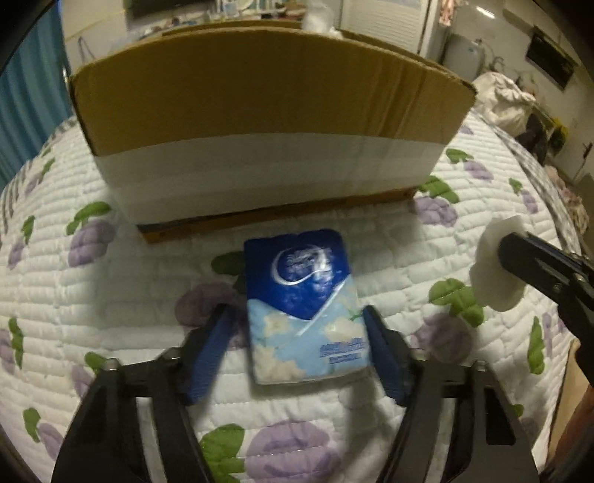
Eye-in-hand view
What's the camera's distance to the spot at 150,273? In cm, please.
11.5 cm

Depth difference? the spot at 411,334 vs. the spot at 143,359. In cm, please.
2.0 cm

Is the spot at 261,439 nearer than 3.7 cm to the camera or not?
no

